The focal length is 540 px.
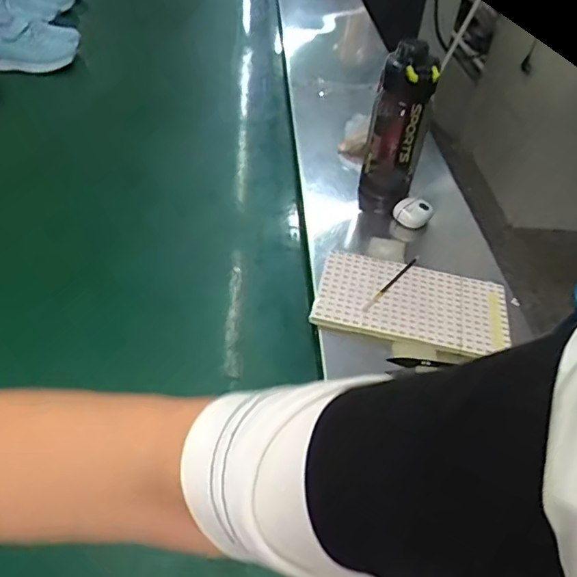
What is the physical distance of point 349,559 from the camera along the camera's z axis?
21.1 cm

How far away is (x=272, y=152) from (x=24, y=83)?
0.51 m

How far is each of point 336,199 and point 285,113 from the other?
0.806ft

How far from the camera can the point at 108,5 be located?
1.60 m

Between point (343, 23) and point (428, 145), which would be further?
point (343, 23)

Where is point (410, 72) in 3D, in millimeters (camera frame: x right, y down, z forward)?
(145, -257, 636)

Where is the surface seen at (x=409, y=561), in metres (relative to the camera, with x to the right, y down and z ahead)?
(0.048, 0.108, 0.212)

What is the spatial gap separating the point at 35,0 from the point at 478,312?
3.885ft

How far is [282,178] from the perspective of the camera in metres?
0.86

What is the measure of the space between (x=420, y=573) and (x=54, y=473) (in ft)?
0.54

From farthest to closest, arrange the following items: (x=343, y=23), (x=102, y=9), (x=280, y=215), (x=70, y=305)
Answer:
(x=343, y=23) > (x=102, y=9) > (x=280, y=215) > (x=70, y=305)

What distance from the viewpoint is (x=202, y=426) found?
0.24m

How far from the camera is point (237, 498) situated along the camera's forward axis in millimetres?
218

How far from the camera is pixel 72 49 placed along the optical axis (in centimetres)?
105.7

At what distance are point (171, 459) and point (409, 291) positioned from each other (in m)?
0.43

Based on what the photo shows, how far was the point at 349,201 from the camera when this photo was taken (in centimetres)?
82.6

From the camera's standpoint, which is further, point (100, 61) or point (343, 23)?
point (343, 23)

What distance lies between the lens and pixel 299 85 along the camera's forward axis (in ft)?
3.36

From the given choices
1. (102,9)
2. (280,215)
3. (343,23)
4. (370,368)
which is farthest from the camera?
(343,23)

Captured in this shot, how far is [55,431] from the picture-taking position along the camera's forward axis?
9.71 inches

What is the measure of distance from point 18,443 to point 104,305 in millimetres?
464

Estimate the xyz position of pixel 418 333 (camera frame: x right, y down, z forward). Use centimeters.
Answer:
(13.7, 4.7, 56.5)
